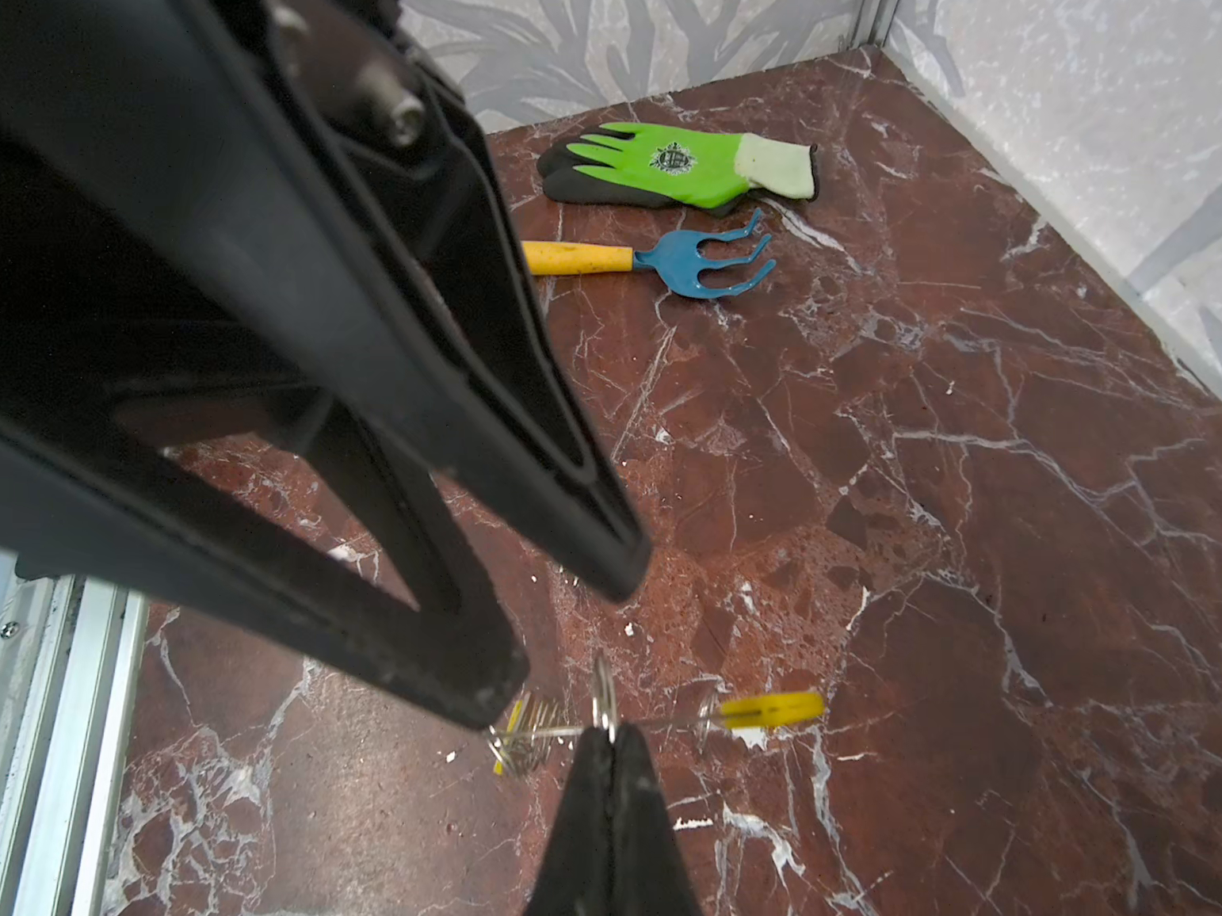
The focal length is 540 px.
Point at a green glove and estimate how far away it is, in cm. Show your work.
Location: (636, 165)
Opposite edges: (540, 157), (816, 180)
Size in the image = √((816 - 540)² + (180 - 157)²) = 277 px
True size ≈ 24.6 cm
Distance = focal length × true size / size in the image = 540 × 24.6 / 277 = 48.0 cm
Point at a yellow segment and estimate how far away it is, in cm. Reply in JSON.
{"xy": [552, 257], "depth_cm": 43.4}
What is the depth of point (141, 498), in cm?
5.8
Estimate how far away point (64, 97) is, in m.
0.043
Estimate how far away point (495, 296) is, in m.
0.084
